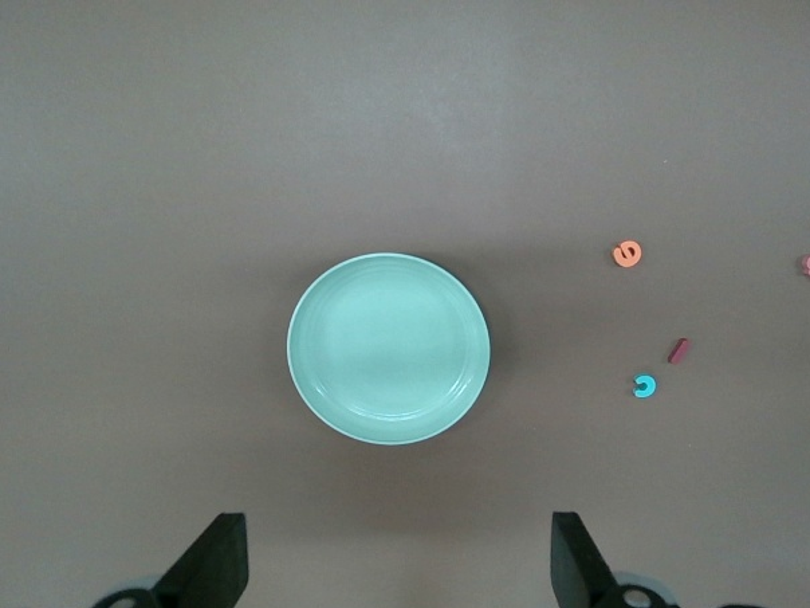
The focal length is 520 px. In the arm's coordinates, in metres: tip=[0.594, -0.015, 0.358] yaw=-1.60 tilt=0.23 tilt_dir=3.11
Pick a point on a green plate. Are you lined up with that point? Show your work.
Green plate: at (389, 349)
Where the gripper would land: (421, 276)
Error right in the picture ≈ -0.035 m
Error up in the picture ≈ -0.076 m
Picture right, in the arm's axes = (cos(yaw), sin(yaw)) = (cos(-1.60), sin(-1.60)) = (-0.029, -1.000)
Picture up, in the arm's axes = (-sin(yaw), cos(yaw)) = (1.000, -0.029)
Move = error right × picture right + error up × picture up = -0.035 × (-0.029, -1.000) + (-0.076) × (1.000, -0.029) = (-0.075, 0.037) m
Target = tip + move = (0.594, -0.015) + (-0.075, 0.037) = (0.519, 0.022) m
Length of the move = √((-0.075)² + 0.037²) = 0.084 m
Lined up (within 0.02 m)? 0.084 ≥ 0.02, so no
